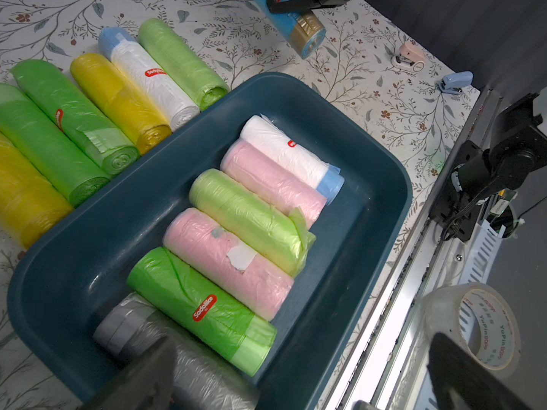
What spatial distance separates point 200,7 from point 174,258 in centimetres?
42.5

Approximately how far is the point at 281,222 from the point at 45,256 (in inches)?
7.72

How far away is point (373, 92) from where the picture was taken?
0.46 m

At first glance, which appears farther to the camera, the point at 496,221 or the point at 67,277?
the point at 496,221

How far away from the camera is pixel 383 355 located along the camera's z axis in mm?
296

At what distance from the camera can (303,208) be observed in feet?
0.96

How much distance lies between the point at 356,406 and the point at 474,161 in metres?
0.36

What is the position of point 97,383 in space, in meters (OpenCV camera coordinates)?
(-0.122, 0.118, 0.196)

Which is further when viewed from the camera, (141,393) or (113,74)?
(113,74)

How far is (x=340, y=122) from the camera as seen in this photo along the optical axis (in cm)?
33.2

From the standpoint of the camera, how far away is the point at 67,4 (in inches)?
16.07

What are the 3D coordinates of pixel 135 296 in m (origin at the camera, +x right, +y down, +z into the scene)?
(-0.122, 0.077, 0.245)

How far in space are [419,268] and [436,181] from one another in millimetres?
155

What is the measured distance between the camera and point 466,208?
0.37 m

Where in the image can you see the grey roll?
[180,354]

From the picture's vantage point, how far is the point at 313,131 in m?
0.37

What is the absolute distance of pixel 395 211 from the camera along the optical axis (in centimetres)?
30.0

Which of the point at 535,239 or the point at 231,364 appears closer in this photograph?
the point at 231,364
